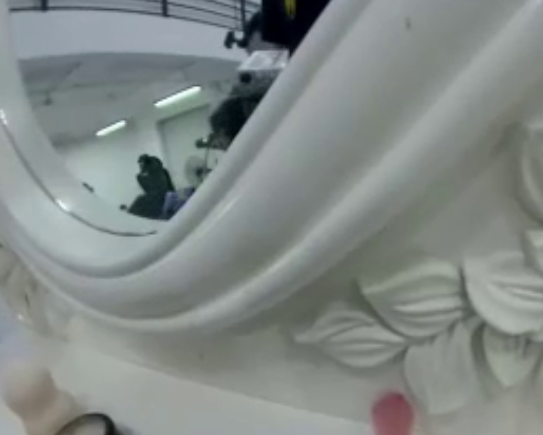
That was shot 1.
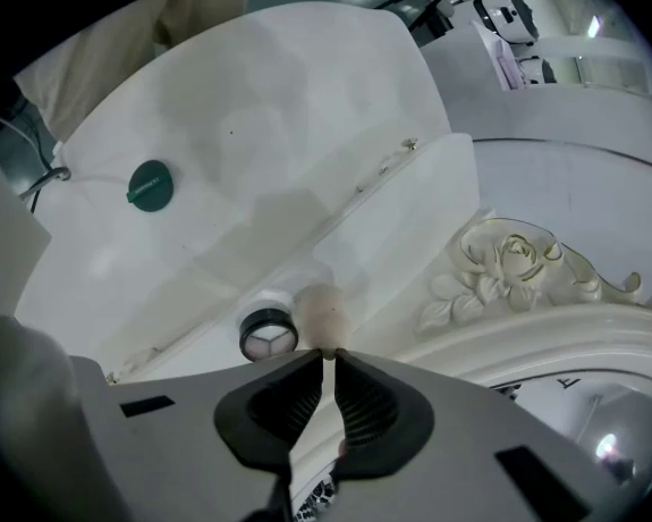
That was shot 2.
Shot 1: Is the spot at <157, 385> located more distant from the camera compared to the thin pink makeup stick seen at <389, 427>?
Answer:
yes
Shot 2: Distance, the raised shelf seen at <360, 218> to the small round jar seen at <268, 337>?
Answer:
12.9 cm
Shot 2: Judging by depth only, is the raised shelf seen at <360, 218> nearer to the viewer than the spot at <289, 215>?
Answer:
yes
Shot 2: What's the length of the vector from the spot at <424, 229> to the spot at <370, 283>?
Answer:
9.6 cm
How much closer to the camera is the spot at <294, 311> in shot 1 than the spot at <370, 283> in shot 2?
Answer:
4.6 cm
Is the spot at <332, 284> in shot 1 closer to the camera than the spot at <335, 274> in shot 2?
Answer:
yes
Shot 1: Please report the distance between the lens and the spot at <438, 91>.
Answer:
7.2 cm
